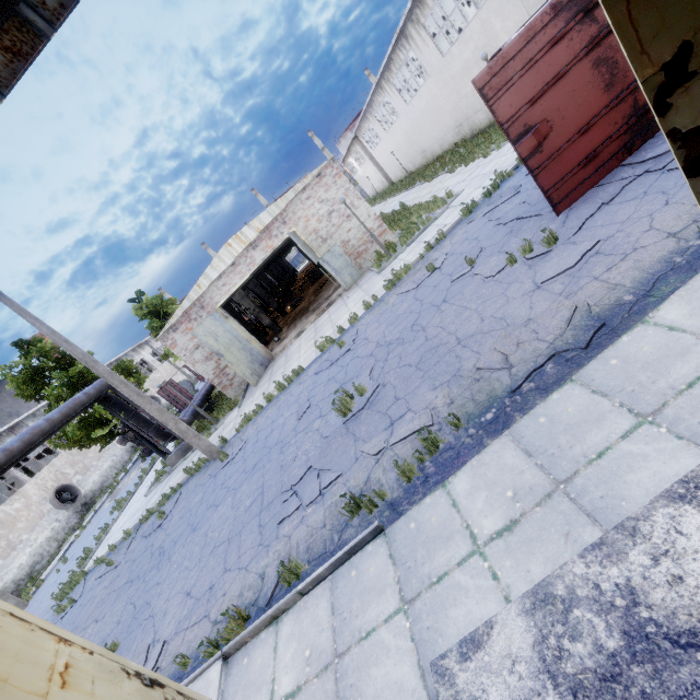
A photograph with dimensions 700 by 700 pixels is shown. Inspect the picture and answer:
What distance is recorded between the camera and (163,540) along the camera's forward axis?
35.4 ft

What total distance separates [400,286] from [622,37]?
10690 millimetres

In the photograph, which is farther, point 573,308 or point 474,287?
point 474,287

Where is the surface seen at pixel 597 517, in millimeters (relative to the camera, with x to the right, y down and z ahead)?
(2096, 1420, 2961)

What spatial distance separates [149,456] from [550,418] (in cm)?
3188

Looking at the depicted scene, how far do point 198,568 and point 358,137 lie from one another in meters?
51.0

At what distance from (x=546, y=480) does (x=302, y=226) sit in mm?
16313

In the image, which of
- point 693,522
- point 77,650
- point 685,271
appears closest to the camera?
point 693,522

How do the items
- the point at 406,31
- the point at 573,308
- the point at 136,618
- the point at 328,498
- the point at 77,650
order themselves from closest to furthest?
the point at 77,650
the point at 573,308
the point at 328,498
the point at 136,618
the point at 406,31

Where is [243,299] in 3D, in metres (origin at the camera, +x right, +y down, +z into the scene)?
(-7.15, -3.41, 23.45)

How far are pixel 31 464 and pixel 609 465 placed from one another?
66188 mm

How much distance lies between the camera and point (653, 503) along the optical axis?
275 cm

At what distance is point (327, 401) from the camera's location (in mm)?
9211

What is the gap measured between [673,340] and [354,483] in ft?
14.9

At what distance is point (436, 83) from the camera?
23125mm

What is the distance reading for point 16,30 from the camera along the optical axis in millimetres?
1232

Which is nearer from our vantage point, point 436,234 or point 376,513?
point 376,513

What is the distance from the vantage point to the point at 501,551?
10.9 ft

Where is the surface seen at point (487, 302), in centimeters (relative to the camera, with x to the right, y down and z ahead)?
(270, -94, 689)

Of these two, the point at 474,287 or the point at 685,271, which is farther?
the point at 474,287

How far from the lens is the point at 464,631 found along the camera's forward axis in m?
3.07

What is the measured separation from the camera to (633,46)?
1.28 metres

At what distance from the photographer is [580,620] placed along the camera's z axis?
2.51 meters
